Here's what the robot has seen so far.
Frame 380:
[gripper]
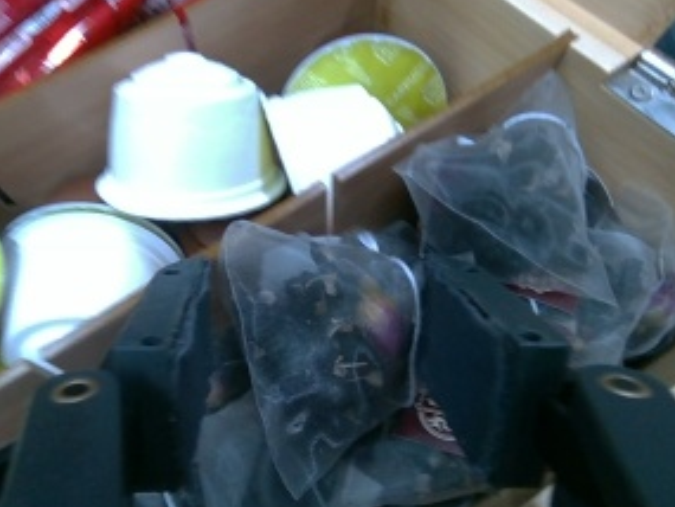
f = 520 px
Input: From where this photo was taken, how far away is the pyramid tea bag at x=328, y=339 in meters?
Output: 0.11
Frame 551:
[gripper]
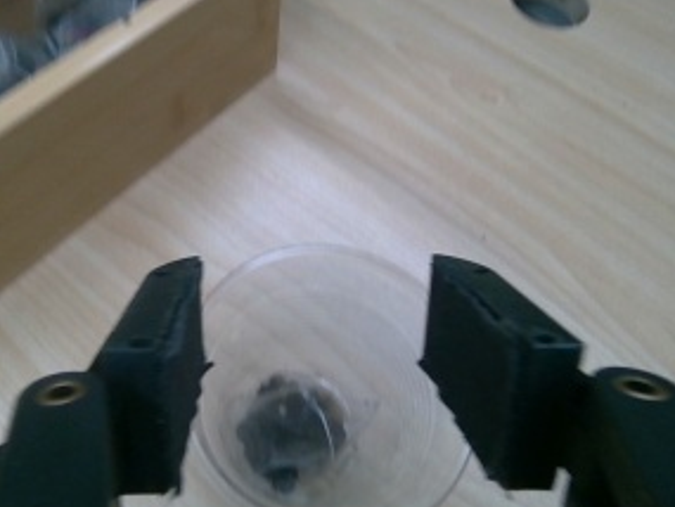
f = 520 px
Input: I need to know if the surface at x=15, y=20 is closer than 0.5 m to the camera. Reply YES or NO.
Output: YES
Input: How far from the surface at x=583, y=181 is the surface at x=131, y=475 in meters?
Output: 0.27
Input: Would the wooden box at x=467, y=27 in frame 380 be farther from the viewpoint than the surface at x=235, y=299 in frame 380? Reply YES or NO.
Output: YES
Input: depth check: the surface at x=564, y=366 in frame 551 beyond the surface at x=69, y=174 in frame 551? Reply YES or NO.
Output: NO
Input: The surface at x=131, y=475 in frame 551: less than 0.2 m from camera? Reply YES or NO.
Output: YES
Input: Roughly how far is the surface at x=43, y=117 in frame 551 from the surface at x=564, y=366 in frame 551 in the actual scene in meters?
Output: 0.18
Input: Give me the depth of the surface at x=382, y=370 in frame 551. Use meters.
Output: 0.22
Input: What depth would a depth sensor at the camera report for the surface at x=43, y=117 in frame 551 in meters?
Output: 0.17
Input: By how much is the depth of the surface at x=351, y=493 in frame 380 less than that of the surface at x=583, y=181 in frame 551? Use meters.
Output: 0.17
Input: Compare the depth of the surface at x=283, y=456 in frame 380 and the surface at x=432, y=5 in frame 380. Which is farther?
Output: surface at x=432, y=5 in frame 380
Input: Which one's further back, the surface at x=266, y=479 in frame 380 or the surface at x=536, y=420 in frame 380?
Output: surface at x=266, y=479 in frame 380
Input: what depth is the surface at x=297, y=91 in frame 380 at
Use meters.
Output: 0.15
